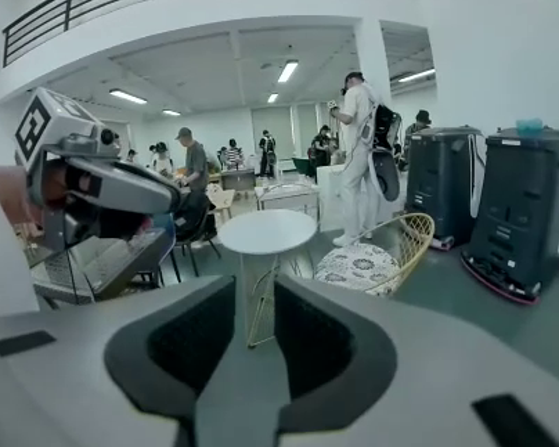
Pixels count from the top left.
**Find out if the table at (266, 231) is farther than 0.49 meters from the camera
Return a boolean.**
True

